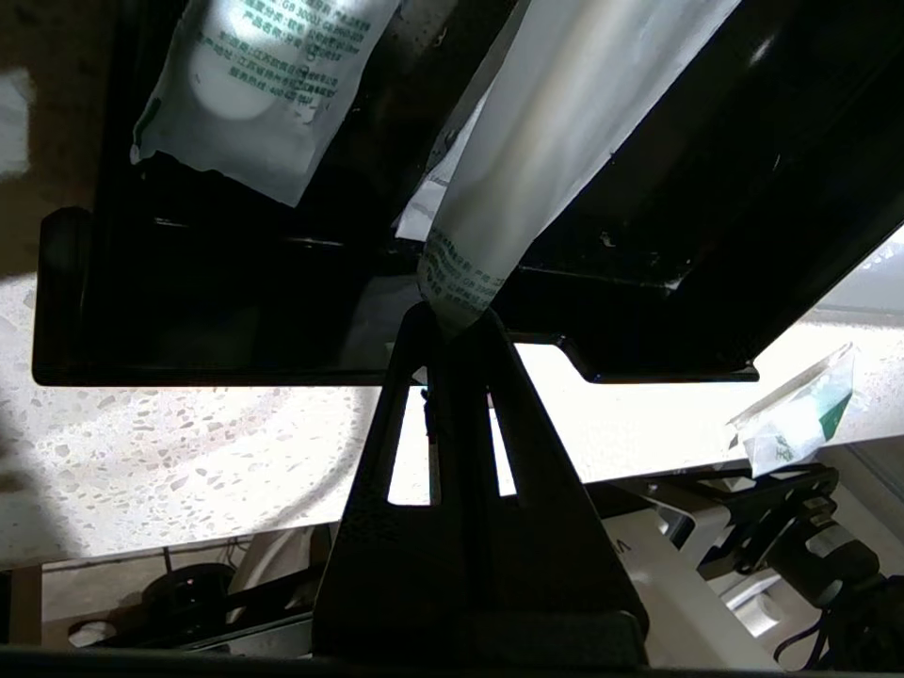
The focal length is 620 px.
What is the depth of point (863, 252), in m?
0.177
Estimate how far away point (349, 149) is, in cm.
14.1
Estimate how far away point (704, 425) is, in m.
0.365
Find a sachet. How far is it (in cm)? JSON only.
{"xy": [257, 84], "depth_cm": 10.0}
